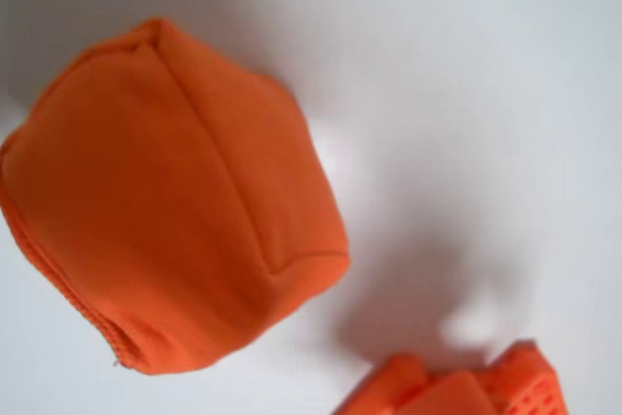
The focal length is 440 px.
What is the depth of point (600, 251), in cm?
16.8
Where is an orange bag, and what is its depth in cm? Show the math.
Pixel: (161, 186)
Endpoints: (78, 59), (264, 328)
Apparent size = √((264 - 78)² + (328 - 59)²) = 327 px
Real size ≈ 6.5 cm
Depth = focal length · real size / apparent size = 440 · 6.5 / 327 = 8.7 cm
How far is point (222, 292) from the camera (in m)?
0.08
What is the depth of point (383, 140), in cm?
13.7
